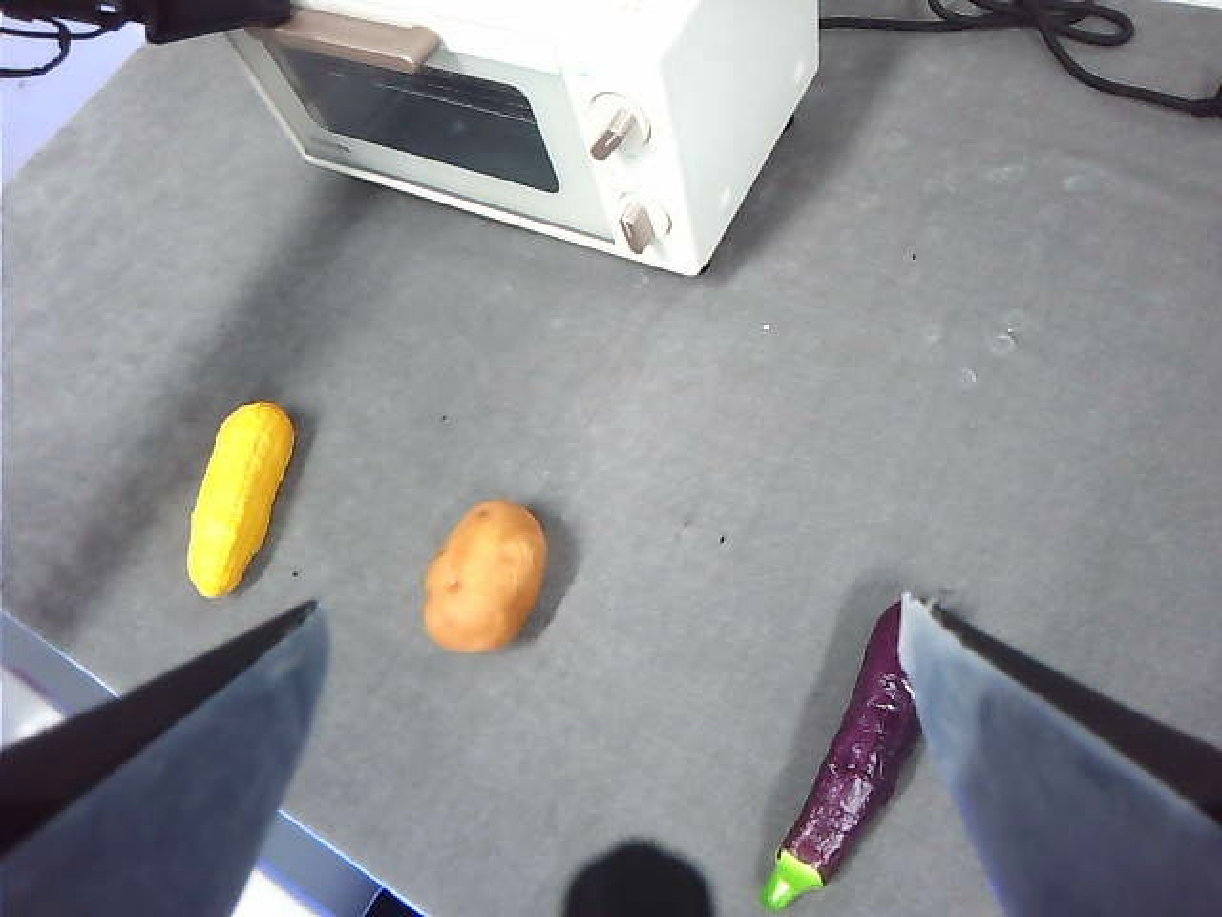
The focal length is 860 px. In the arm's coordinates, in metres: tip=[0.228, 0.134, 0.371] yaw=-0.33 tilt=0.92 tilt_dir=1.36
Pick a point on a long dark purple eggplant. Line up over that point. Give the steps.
Long dark purple eggplant: pixel (860, 755)
Spot straight below the gripper: (724, 867)
Gap right in the image ≈ 0.070 m
Gap up in the image ≈ 0.045 m
Image right, in the arm's axes = (cos(yaw), sin(yaw)) = (cos(-0.33), sin(-0.33)) = (0.946, -0.324)
Image up, in the arm's axes = (-sin(yaw), cos(yaw)) = (0.324, 0.946)
Move = gap right × image right + gap up × image up = 0.070 × (0.946, -0.324) + 0.045 × (0.324, 0.946) = (0.081, 0.020) m
Target = tip + move = (0.228, 0.134) + (0.081, 0.020) = (0.309, 0.154) m
Length of the move = √(0.081² + 0.020²) = 0.083 m
Lined up to begin with (within 0.02 m)? 0.083 ≥ 0.02, so no
